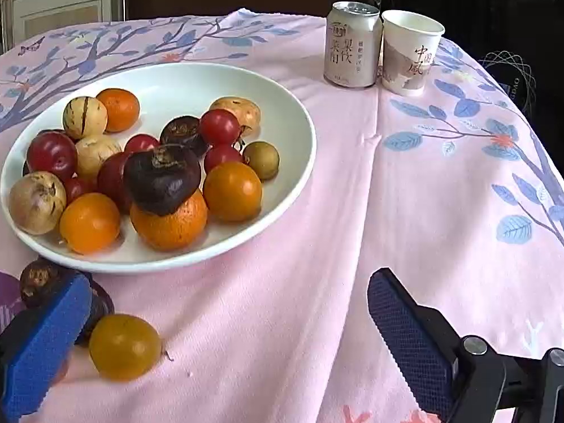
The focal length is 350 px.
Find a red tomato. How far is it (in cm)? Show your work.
Location: (220, 128)
Edge pixels: (198, 127), (240, 126)
Size in the image = √((240 - 198)² + (127 - 126)²) = 42 px
Real size ≈ 3.2 cm
Depth = focal length · real size / size in the image = 350 · 3.2 / 42 = 26.7 cm
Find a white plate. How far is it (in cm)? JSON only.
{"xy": [170, 89], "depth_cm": 35.5}
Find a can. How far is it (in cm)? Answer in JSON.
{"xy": [352, 23], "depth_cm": 32.4}
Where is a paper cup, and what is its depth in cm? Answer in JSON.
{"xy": [412, 35], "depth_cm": 29.8}
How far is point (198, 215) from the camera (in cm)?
20.1
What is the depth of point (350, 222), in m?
0.229
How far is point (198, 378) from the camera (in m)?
0.161
